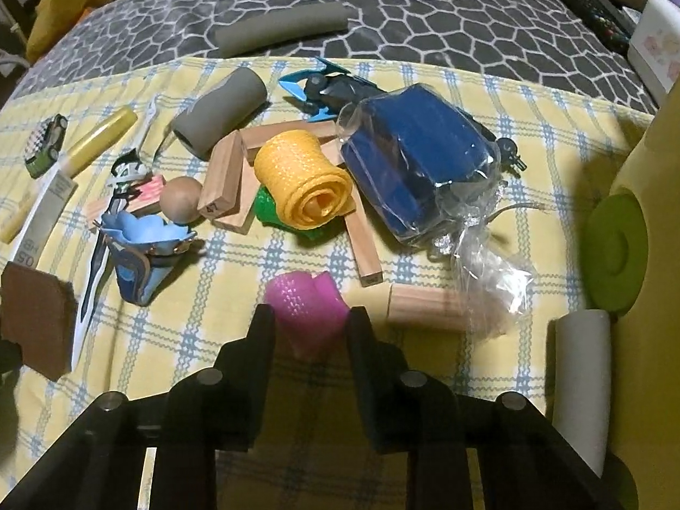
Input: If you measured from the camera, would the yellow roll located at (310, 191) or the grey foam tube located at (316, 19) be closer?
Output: The yellow roll.
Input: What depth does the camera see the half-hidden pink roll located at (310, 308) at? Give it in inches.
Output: Approximately 4.7 in.
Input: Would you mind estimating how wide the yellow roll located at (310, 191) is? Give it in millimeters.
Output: Approximately 24 mm.
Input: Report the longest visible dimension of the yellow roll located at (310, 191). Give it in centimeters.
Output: Approximately 3.8 cm.
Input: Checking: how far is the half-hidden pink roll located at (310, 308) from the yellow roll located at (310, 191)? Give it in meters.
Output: Approximately 0.043 m.
